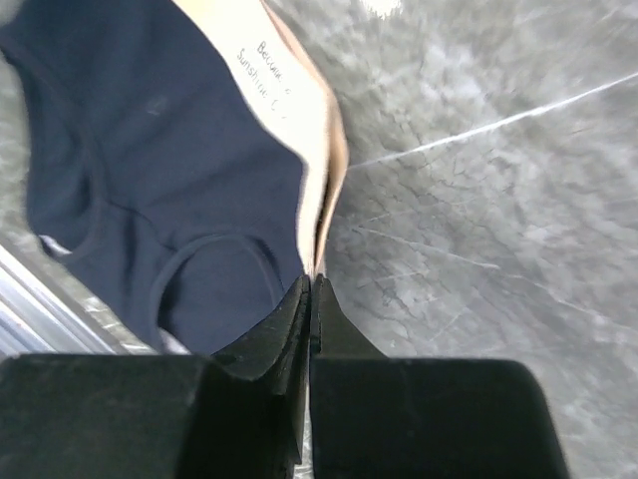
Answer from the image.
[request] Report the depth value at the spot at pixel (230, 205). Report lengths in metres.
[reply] About 0.245 m.
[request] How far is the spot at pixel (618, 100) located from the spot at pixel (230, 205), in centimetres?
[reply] About 22.0 cm.
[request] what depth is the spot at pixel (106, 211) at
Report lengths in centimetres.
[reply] About 26.1 cm.
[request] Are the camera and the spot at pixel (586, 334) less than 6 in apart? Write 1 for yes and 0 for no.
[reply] 0
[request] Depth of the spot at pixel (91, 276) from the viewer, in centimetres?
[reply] About 28.7 cm.
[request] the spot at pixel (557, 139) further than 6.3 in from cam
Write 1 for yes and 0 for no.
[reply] 1
